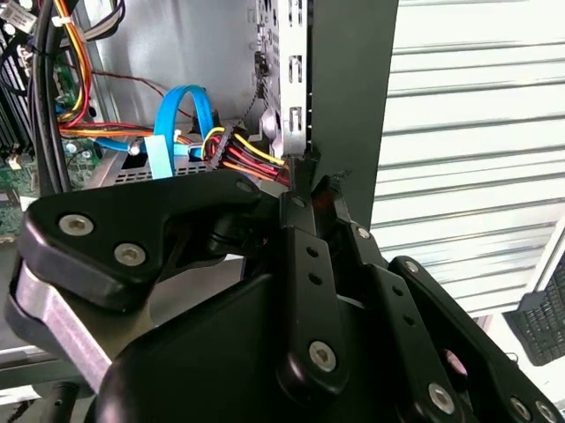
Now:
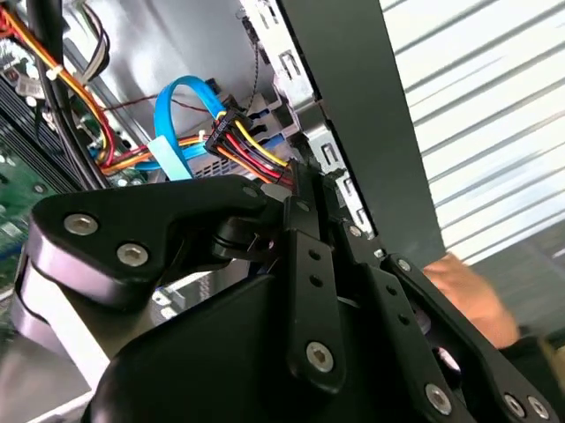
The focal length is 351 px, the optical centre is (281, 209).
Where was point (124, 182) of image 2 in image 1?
[73, 148]
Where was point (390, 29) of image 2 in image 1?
hidden
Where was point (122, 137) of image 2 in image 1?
[91, 103]
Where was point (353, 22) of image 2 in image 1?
[358, 106]
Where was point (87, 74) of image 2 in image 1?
[89, 34]
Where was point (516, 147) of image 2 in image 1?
[432, 249]
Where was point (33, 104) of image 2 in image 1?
[11, 33]
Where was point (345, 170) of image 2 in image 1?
hidden
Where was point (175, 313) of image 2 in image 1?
hidden
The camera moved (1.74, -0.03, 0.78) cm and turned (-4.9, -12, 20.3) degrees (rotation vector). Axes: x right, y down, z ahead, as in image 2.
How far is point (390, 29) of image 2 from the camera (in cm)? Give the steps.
In image 1: hidden, so can't triangulate
Depth by eye ≈ 31.0 cm
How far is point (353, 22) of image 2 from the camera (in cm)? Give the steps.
In image 1: (358, 106)
Lens distortion: small
With the camera's turn undone = (358, 106) rotated by (4.9, 12, -20.3) degrees = (391, 29)
Disparity in x = 391 - 353 = 38 px
Pixels from centre = 391 - 281 = 110 px
Depth = (focal length × move right - pixels from centre × move ahead) / disparity = (351 × 1.74 - 110 × 0.78) / 38 = (610.74 - 85.8) / 38 = 524.94 / 38 = 13.8 cm
